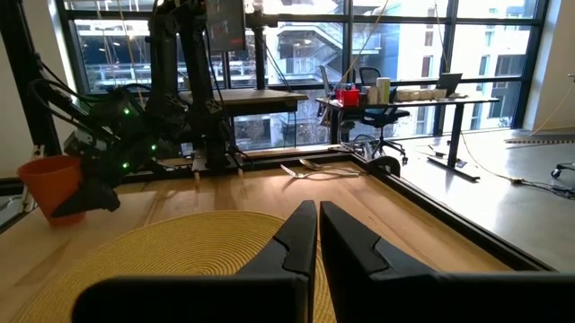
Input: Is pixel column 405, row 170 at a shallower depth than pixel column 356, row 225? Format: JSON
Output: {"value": false}
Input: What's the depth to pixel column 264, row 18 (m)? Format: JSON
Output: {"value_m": 1.38}
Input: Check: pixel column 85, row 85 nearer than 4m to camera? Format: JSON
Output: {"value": true}
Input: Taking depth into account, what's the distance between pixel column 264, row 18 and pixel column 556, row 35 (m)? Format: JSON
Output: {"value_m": 4.20}
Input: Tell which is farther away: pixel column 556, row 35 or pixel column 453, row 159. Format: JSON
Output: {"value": "pixel column 556, row 35"}
